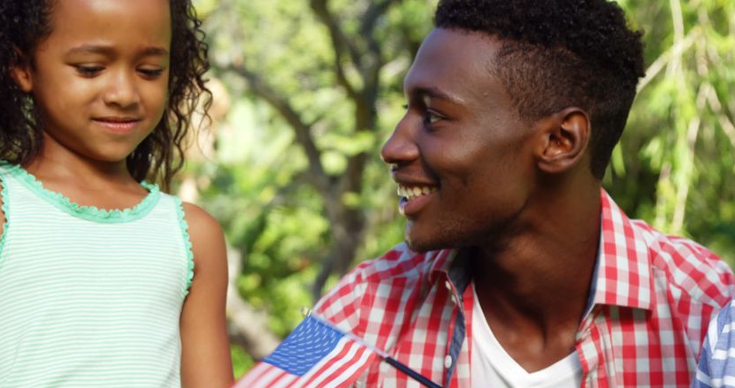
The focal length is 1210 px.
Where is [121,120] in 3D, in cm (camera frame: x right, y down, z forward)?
(-49, -15, 240)

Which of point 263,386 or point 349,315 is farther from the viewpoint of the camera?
point 349,315

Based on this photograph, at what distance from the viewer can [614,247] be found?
2.68 metres

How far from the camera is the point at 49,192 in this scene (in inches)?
93.1

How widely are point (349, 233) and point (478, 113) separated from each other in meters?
5.54

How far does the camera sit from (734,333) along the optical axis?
2.04 meters

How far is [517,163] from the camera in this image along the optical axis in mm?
2660

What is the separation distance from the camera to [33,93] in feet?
8.05

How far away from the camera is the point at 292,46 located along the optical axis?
9068 mm

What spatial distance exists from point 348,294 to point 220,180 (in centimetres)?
550

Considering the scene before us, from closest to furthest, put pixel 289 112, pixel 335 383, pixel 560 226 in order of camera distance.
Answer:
pixel 335 383
pixel 560 226
pixel 289 112

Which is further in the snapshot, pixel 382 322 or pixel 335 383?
pixel 382 322

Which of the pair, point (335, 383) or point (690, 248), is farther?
point (690, 248)

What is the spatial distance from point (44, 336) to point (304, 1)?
22.7ft

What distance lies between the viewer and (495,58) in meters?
2.67

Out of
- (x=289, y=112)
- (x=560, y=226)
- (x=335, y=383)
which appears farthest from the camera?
(x=289, y=112)

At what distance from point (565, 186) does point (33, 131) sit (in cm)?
116

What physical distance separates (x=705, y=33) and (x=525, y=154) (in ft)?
6.23

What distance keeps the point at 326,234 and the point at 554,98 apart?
21.4 feet

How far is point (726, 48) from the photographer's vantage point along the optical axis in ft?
14.0

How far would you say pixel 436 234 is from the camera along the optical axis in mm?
2591

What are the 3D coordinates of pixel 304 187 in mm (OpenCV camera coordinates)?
(-464, -46, 9008)

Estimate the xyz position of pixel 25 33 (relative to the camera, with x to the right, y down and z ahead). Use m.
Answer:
(-0.68, -0.32, 2.41)
